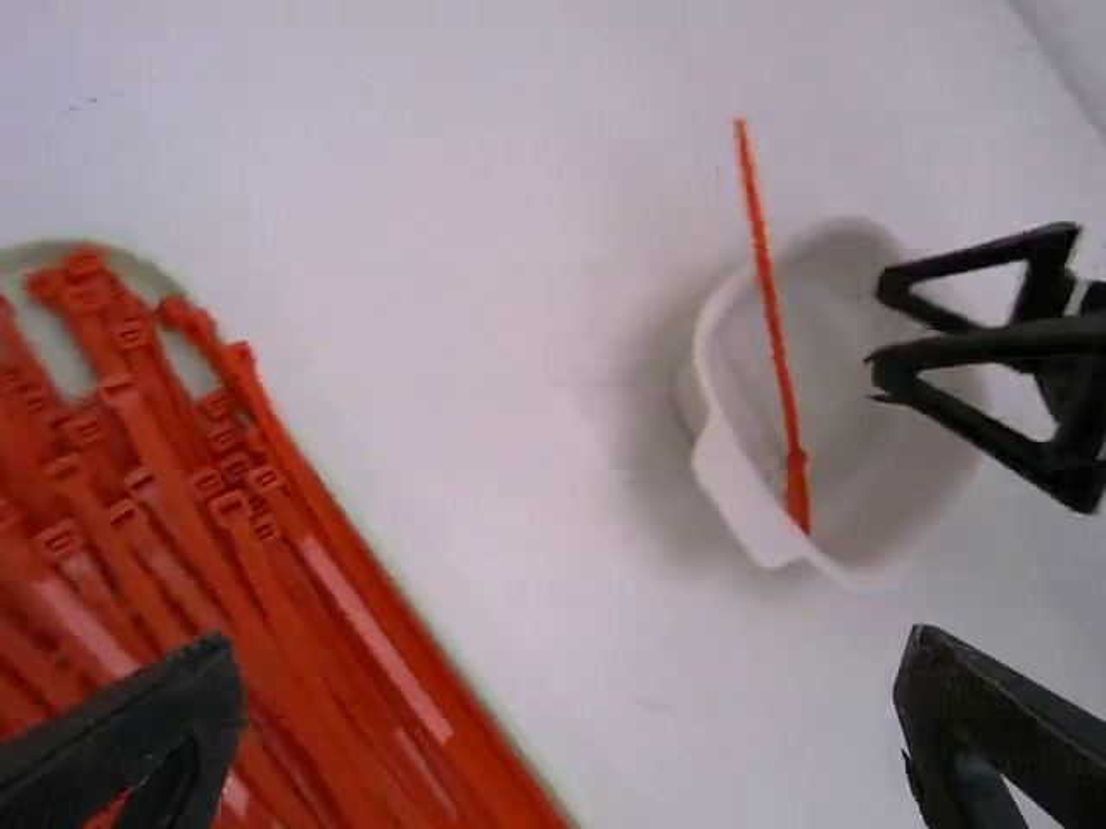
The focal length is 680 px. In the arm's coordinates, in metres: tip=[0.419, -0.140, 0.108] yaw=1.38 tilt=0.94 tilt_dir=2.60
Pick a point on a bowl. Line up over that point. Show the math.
Bowl: at (735, 475)
Going straight down, the gripper lands at: (387, 686)
Error right in the picture ~ 0.118 m
Error up in the picture ~ 0.076 m
Picture right, in the arm's axes = (cos(yaw), sin(yaw)) = (cos(1.38), sin(1.38)) = (0.190, 0.982)
Picture up, in the arm's axes = (-sin(yaw), cos(yaw)) = (-0.982, 0.190)
Move = error right * picture right + error up * picture up = 0.118 * (0.190, 0.982) + 0.076 * (-0.982, 0.190) = (-0.052, 0.130) m
New position = tip + move = (0.419, -0.140) + (-0.052, 0.130) = (0.367, -0.010) m
Distance to move = sqrt((-0.052)**2 + 0.130**2) = 0.140 m
Lined up before moving (within 0.02 m)? 0.140 >= 0.02, so no
